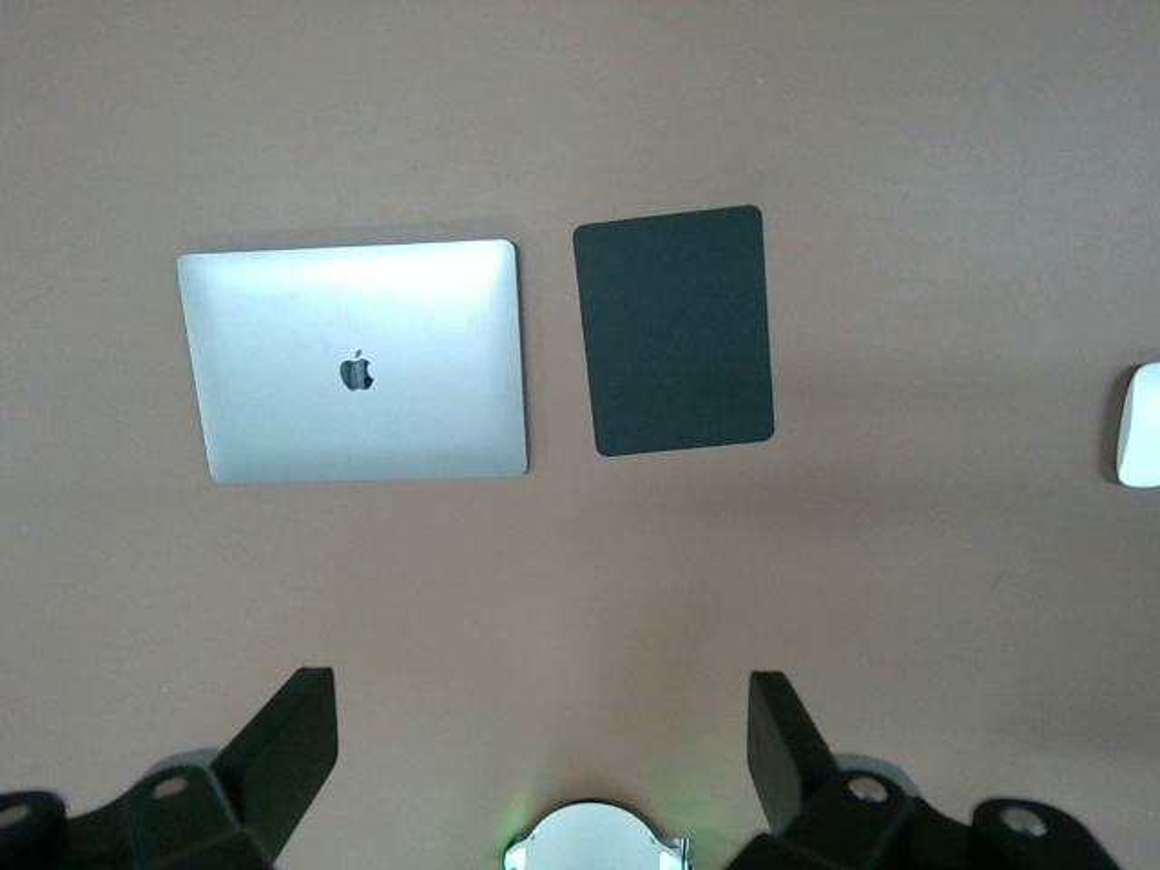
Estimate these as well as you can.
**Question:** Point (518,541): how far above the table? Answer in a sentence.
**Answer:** Its height is 0 mm.

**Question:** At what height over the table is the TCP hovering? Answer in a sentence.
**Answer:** The drop is 493 mm.

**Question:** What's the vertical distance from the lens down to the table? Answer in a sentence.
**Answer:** The camera is at 639 mm.

